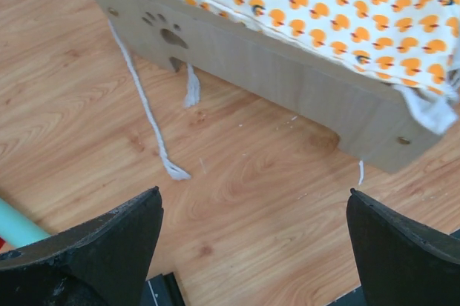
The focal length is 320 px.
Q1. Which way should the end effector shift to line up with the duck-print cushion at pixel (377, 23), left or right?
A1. right

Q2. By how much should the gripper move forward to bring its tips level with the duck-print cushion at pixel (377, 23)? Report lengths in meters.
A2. 0.198

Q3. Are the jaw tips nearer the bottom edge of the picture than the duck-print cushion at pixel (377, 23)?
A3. yes

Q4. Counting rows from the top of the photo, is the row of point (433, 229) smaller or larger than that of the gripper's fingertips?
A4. larger

